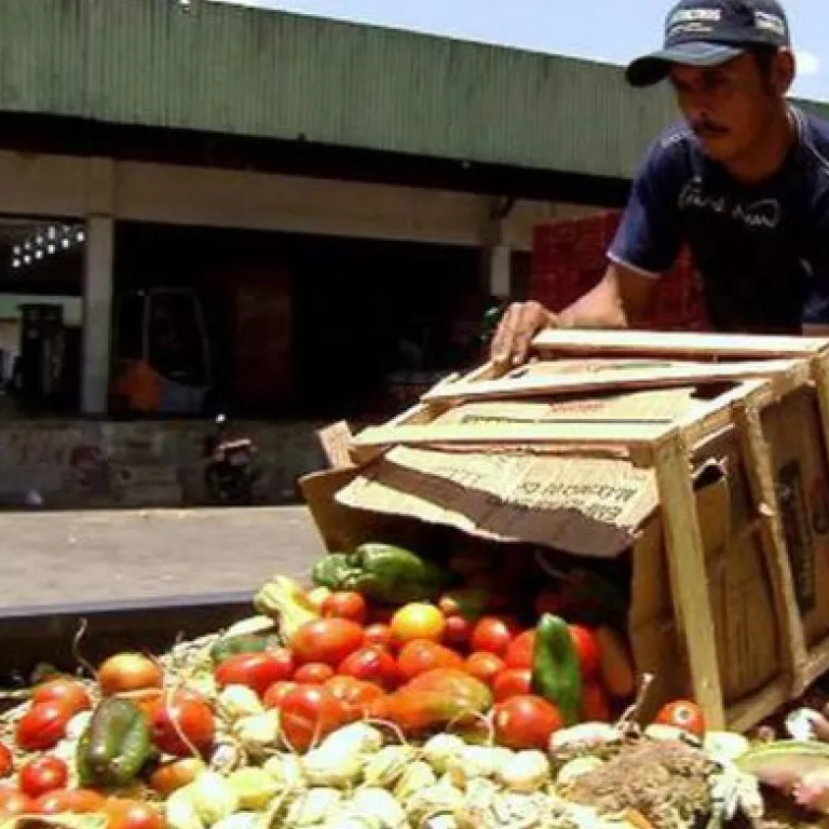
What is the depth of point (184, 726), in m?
2.594
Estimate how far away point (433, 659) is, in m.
2.857
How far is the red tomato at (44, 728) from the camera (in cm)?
271.5
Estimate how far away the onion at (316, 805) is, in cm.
230.1
